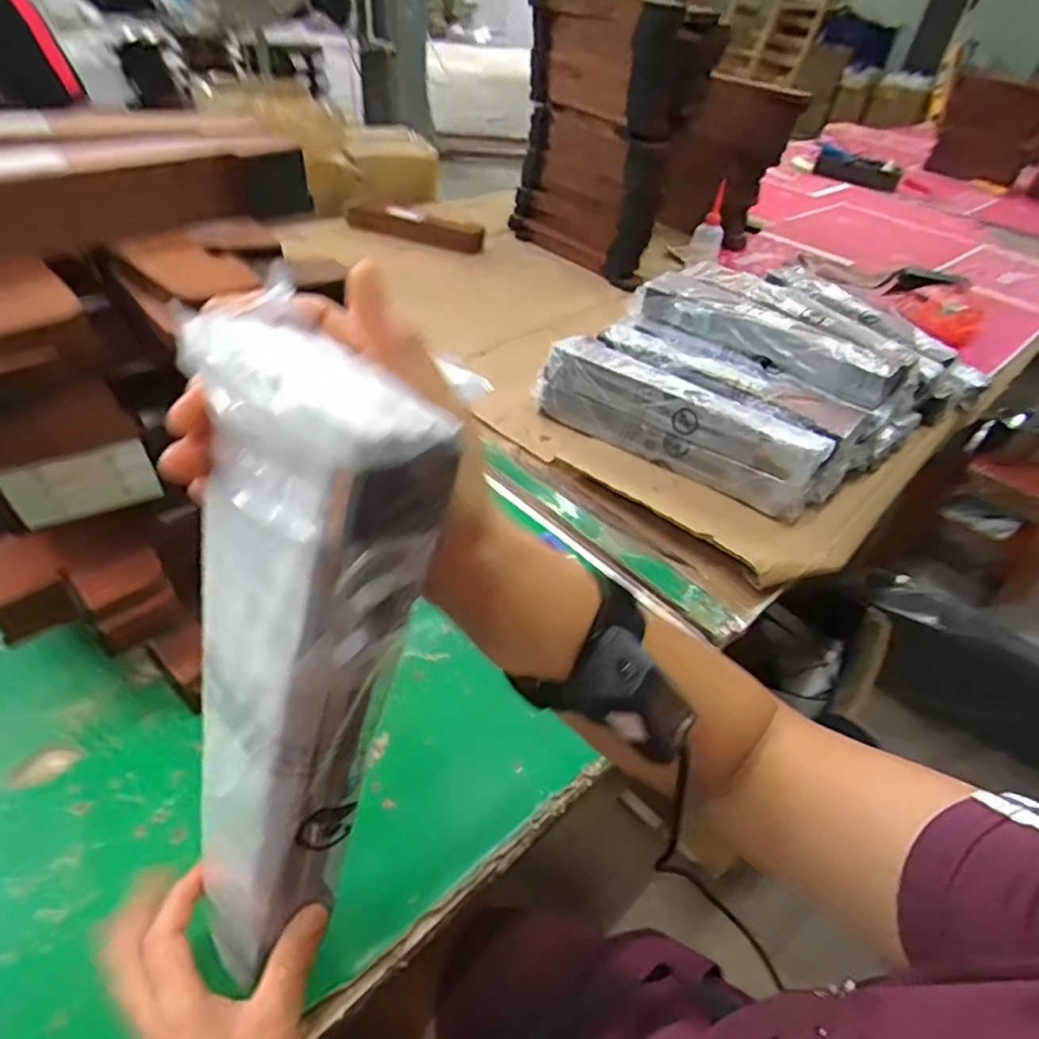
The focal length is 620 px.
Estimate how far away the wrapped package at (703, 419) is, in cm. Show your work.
Endpoints: (543, 367), (810, 483)
True size ≈ 37.7 cm
Apparent size = sqrt((810 - 543)^2 + (483 - 367)^2) = 291 px
Distance = focal length * true size / apparent size = 620 * 37.7 / 291 = 80.3 cm
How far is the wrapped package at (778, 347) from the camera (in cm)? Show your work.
Endpoints: (643, 288), (896, 389)
True size ≈ 37.7 cm
Apparent size = sqrt((896 - 643)^2 + (389 - 288)^2) = 272 px
Distance = focal length * true size / apparent size = 620 * 37.7 / 272 = 85.9 cm
